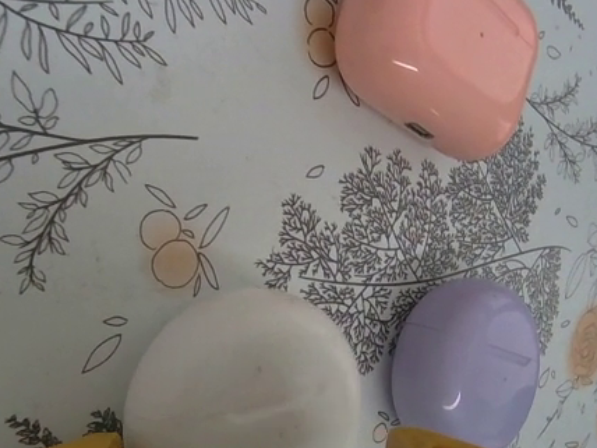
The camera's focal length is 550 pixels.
Pick the farther one: the spot at pixel (311, 321) or the spot at pixel (311, 46).

spot at pixel (311, 46)

I'd like the distance from the camera to the spot at pixel (543, 106). Measure in centimeters. Number only.

19.4

How far from the camera would you say the spot at pixel (543, 145) is (centimeters)? Number only.

19.4

Based on this photo, what's the distance between the spot at pixel (267, 362) and the spot at pixel (92, 179) (centimeters)? Number only.

4.5

Give me the depth of the spot at pixel (49, 122). Measure in centimeters. Number only.

9.1

The spot at pixel (92, 179) — depth (centimeters)? Number only.

9.6

